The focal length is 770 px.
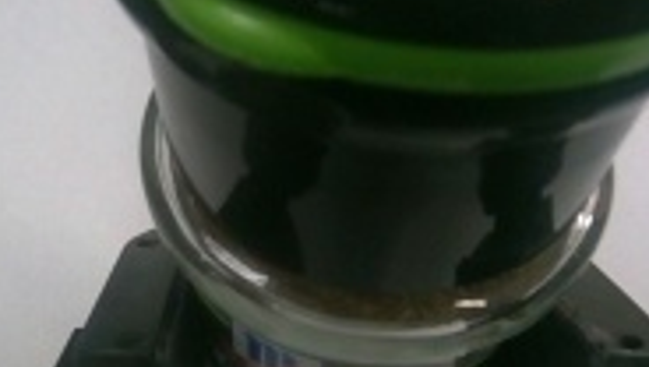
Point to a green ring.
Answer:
(414, 61)

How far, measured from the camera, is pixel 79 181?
0.627 feet

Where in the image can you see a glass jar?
(358, 347)

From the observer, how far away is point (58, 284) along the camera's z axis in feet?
0.569

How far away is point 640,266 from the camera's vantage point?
0.183 m

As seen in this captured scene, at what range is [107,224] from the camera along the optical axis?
184mm

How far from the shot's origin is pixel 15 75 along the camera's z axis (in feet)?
0.694

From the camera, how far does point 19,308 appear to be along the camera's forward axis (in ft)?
0.555

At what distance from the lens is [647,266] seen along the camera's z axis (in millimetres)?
183
